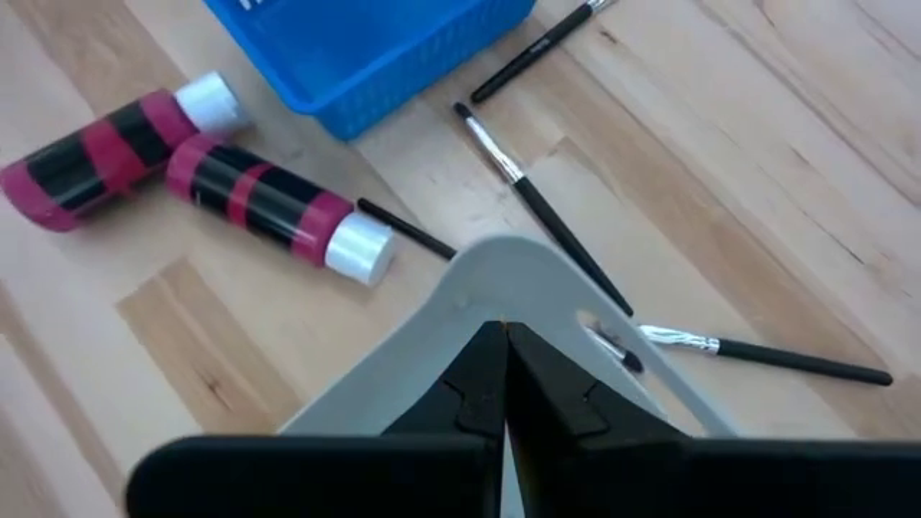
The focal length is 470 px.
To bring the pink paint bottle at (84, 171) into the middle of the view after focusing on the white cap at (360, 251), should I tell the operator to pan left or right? Left
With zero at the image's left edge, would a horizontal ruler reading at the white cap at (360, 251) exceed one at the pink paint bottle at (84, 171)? Yes
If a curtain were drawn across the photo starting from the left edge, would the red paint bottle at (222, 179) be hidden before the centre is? Yes
